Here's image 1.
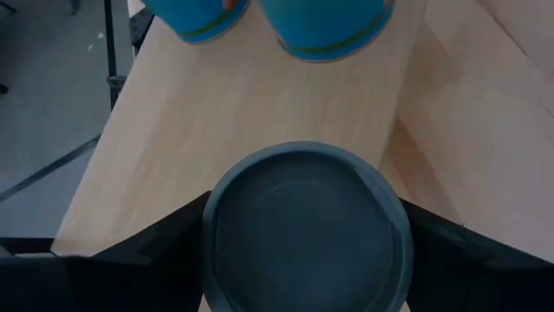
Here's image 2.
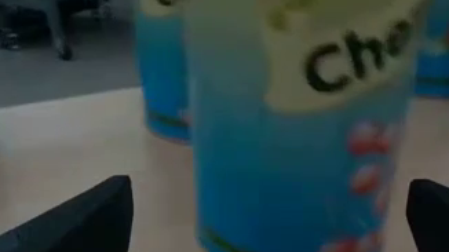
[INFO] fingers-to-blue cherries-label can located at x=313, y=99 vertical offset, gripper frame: up by 27 mm
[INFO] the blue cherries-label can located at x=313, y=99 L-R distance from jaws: right by 6 mm
